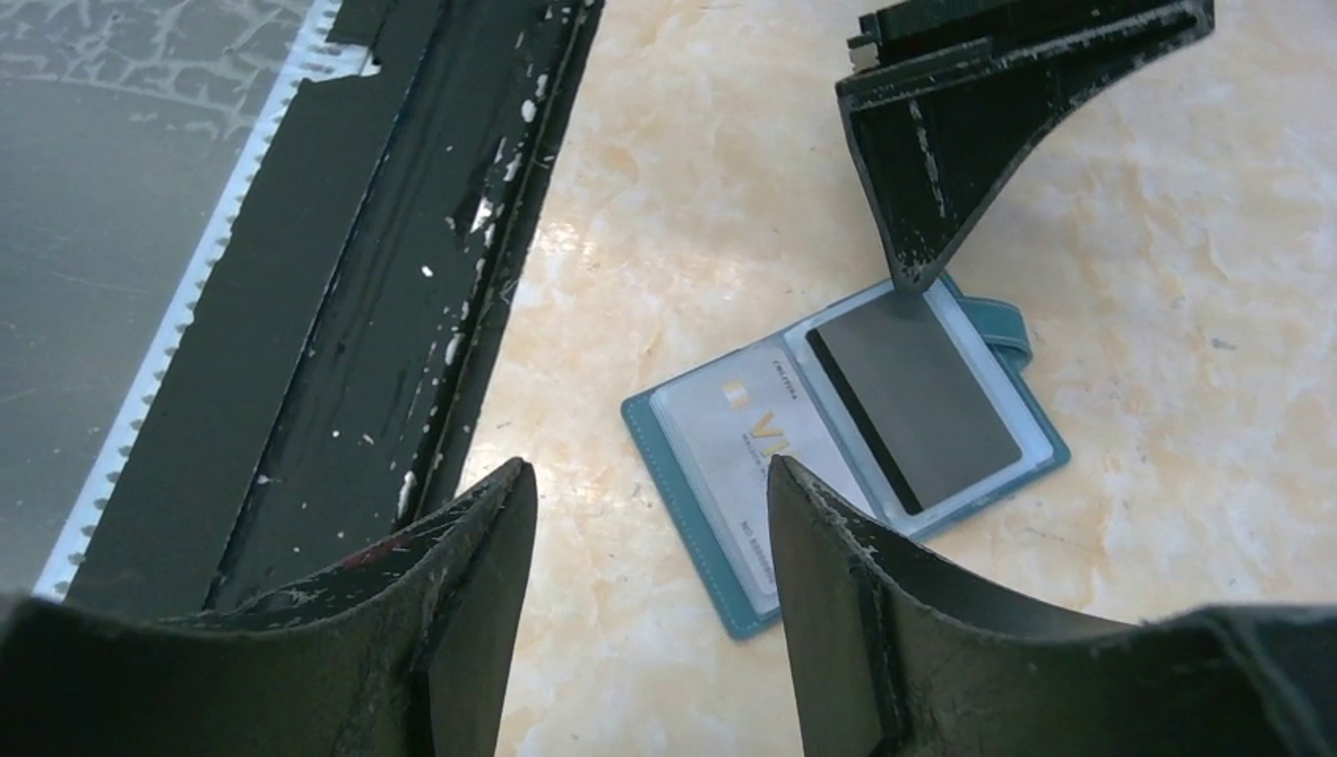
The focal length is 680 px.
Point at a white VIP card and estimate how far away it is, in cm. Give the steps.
Pixel: (735, 410)
Edge pixels: (702, 506), (831, 436)
Size in pixels = √((831 − 702)² + (506 − 436)²) = 147 px
Physical size ≈ 5.9 cm
Distance = focal length × physical size / size in pixels = 680 × 5.9 / 147 = 27.3 cm
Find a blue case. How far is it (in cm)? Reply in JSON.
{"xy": [995, 319], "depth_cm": 28.6}
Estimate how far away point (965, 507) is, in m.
0.265
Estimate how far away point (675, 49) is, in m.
0.343
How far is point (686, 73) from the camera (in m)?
0.339
